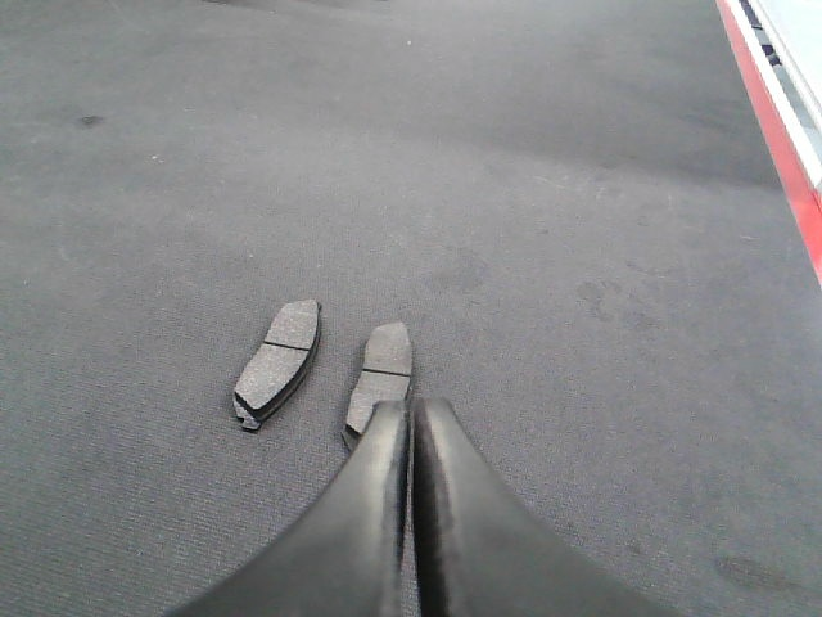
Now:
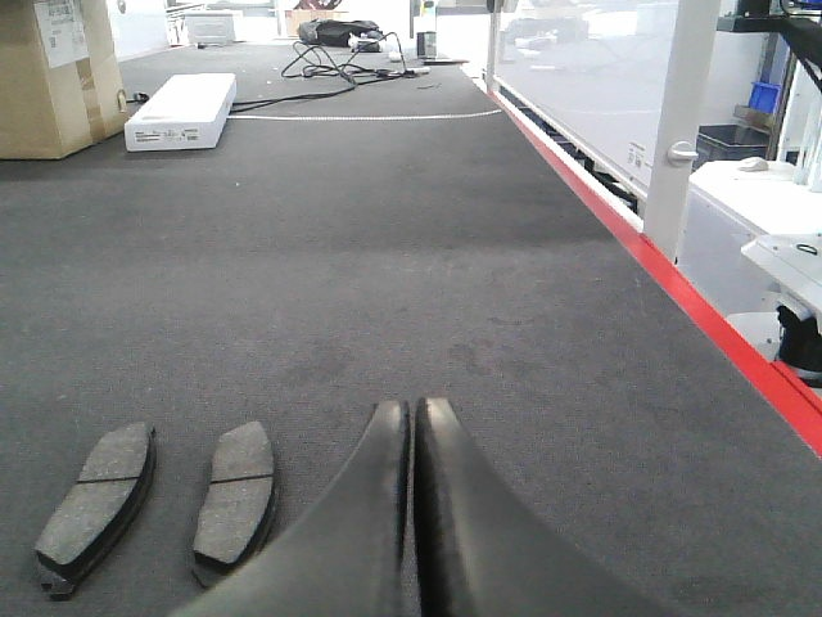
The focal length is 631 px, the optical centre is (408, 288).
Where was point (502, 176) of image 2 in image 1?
[684, 81]
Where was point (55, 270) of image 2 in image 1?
[245, 119]
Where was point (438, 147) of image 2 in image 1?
[623, 25]
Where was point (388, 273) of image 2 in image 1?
[538, 185]
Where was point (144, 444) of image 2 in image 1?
[314, 320]
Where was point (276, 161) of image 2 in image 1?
[451, 17]
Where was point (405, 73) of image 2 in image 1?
out of view
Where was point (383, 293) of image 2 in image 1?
[529, 209]
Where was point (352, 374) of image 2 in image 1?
[487, 291]
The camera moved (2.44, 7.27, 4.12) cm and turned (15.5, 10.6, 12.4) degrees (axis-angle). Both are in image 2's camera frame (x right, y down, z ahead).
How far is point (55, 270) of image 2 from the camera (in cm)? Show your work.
Match in image 1: (245, 119)
Lens distortion: small
Corrected for the turn = (245, 119) rotated by (-15.5, -10.6, -12.4) degrees = (103, 340)
Parallax in y = 340 - 270 = 70 px
Pixels from centre = 340 - 288 = 52 px
Depth = (focal length * move down - pixels from centre * move ahead) / parallax = (631 * 7.27 - 52 * 4.12) / 70 = (4587.37 - 214.24) / 70 = 4373.13 / 70 = 62.5 cm
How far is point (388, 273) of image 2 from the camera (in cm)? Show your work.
Match in image 1: (538, 185)
Lens distortion: small
Corrected for the turn = (538, 185) rotated by (-15.5, -10.6, -12.4) degrees = (413, 344)
Parallax in y = 344 - 273 = 71 px
Pixels from centre = 344 - 288 = 56 px
Depth = (focal length * move down - pixels from centre * move ahead) / parallax = (631 * 7.27 - 56 * 4.12) / 71 = (4587.37 - 230.72) / 71 = 4356.65 / 71 = 61.4 cm
